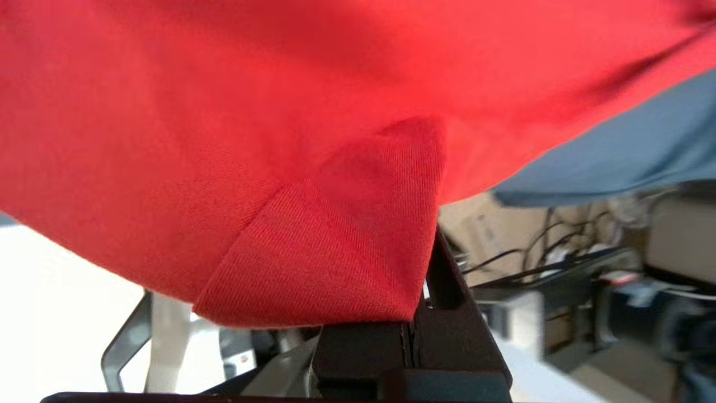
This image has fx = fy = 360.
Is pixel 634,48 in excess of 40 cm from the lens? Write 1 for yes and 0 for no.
0
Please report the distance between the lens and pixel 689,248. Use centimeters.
It's about 111.5 cm away.
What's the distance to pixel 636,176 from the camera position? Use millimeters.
Depth: 341 mm.
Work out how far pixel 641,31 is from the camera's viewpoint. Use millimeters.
Roughly 218 mm.
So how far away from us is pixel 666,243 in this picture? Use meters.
Roughly 1.172 m from the viewpoint.
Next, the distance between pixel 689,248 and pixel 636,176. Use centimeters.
It's about 109.4 cm.
